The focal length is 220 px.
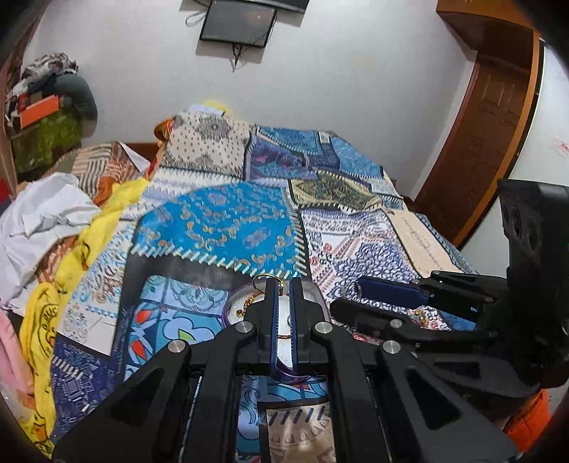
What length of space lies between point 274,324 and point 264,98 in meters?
1.46

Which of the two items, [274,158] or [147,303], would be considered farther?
[274,158]

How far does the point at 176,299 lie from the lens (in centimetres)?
18.7

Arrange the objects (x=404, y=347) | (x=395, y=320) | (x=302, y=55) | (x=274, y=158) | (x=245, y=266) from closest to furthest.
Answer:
(x=404, y=347) → (x=395, y=320) → (x=245, y=266) → (x=274, y=158) → (x=302, y=55)

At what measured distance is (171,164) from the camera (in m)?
0.47

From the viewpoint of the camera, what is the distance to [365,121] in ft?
4.85

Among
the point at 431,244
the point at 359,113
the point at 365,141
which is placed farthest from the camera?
the point at 365,141

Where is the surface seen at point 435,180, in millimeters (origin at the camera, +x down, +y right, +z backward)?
(-498, 1504, -1780)

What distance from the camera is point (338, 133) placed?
4.980 ft

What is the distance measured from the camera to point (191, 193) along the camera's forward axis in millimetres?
298

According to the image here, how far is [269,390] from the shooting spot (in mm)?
149

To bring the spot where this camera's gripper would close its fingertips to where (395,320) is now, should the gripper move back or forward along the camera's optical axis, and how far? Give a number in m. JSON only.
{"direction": "back", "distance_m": 0.032}

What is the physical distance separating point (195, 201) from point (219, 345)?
0.26m

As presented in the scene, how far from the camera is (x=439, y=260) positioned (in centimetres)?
34.5

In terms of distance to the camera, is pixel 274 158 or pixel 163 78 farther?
pixel 163 78

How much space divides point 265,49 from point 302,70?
0.28 metres

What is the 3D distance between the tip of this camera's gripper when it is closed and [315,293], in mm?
88

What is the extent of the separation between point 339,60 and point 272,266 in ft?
4.95

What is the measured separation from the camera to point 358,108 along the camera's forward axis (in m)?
1.39

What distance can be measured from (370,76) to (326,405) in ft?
5.79

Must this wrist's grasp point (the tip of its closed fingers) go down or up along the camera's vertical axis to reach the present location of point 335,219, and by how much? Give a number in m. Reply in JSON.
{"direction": "up", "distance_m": 0.051}

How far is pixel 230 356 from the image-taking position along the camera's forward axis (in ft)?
0.20

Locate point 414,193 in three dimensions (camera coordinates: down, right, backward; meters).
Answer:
(-0.403, 1.427, -2.090)

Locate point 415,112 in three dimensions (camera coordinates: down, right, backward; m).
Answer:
(-1.029, 1.144, -1.466)

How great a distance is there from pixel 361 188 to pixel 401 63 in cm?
148.2

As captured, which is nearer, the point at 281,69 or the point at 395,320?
the point at 395,320

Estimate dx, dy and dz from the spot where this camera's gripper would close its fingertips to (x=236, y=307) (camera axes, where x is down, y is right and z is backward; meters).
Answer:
(0.034, -0.043, -0.051)
